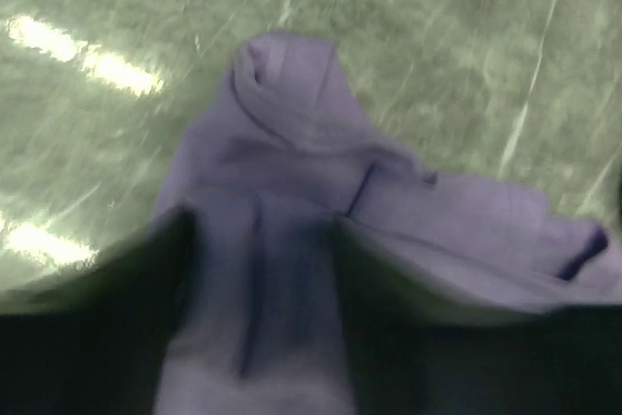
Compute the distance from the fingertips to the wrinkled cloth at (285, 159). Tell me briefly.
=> 1.5 in from the fingertips.
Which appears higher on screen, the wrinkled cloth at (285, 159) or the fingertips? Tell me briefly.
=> The wrinkled cloth at (285, 159) is higher in the image.
